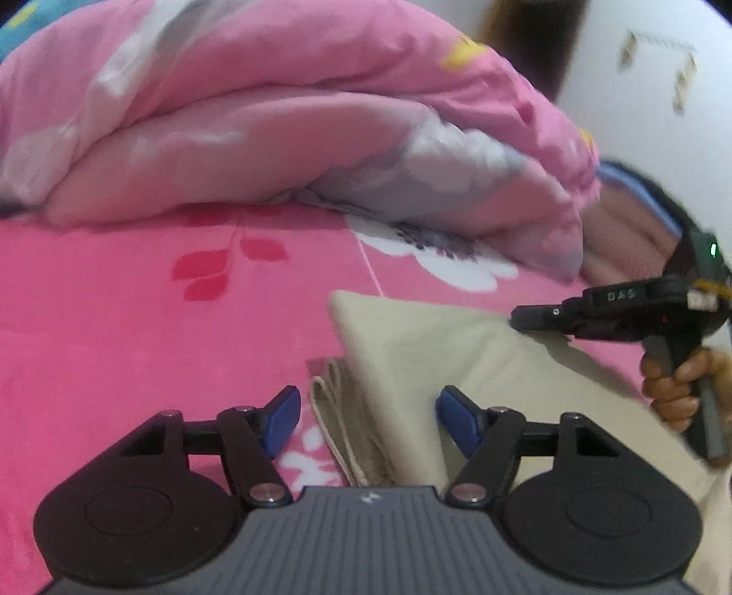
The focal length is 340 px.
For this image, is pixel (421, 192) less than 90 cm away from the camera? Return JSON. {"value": true}
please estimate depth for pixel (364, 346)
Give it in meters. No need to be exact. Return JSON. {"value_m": 0.15}
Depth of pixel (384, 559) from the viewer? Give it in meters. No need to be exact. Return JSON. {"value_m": 0.04}
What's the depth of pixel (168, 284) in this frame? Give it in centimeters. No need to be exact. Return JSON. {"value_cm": 21}
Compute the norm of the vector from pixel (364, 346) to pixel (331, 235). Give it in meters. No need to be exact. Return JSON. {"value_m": 0.23}
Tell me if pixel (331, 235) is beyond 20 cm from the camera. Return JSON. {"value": true}
